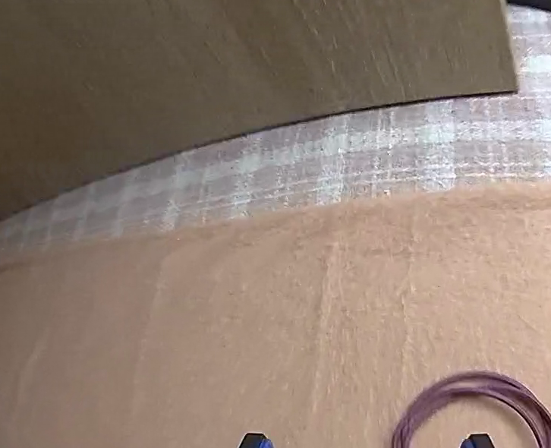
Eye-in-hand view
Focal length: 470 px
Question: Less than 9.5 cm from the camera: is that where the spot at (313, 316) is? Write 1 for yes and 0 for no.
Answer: 0

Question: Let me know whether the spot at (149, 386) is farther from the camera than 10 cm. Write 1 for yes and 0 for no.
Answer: 1

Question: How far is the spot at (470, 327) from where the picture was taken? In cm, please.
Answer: 14.0 cm.

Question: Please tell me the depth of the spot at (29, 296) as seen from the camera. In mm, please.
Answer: 311 mm.

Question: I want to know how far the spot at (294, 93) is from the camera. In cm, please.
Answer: 22.1 cm.

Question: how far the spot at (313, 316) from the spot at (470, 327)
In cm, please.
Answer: 6.0 cm.

